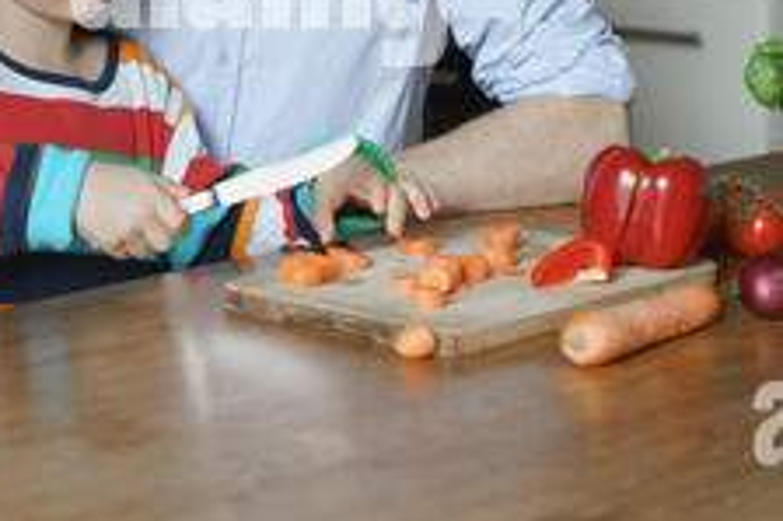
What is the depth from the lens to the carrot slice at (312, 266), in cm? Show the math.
Opposite edges: (280, 268), (336, 268)
Physical size across the view ≈ 3.7 cm
Size in pixels = 336 - 280 = 56 px
Focal length ≈ 1930 px
Distance from the camera = focal length · physical size / size in pixels = 1930 · 3.7 / 56 = 127.5 cm
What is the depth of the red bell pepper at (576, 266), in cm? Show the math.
Opposite edges: (530, 273), (613, 265)
Physical size across the view ≈ 5.7 cm
Size in pixels = √((613 - 530)² + (273 - 265)²) = 83 px
Distance from the camera = focal length · physical size / size in pixels = 1930 · 5.7 / 83 = 132.5 cm
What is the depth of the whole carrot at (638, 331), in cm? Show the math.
Opposite edges: (558, 348), (719, 300)
Physical size across the view ≈ 10.4 cm
Size in pixels = √((719 - 558)² + (348 - 300)²) = 168 px
Distance from the camera = focal length · physical size / size in pixels = 1930 · 10.4 / 168 = 119.5 cm
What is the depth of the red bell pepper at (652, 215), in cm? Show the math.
Opposite edges: (580, 207), (709, 207)
Physical size across the view ≈ 9.1 cm
Size in pixels = 709 - 580 = 129 px
Distance from the camera = focal length · physical size / size in pixels = 1930 · 9.1 / 129 = 136.1 cm
